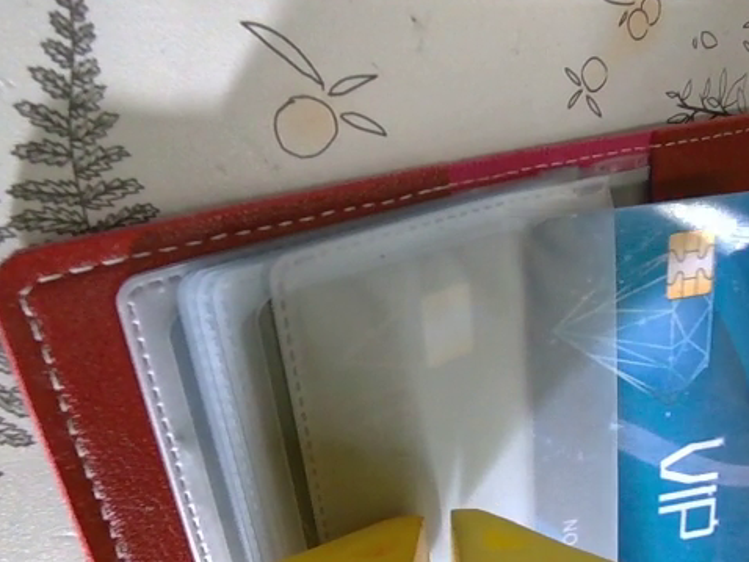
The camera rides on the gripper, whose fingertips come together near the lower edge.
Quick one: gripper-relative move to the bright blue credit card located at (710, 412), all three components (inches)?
1.9 inches to the right, 0.4 inches up and 0.8 inches forward to get there.
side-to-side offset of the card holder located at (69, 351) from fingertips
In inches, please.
1.6 inches to the left to line up with the card holder located at (69, 351).
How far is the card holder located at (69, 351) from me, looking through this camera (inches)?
The depth is 2.7 inches.
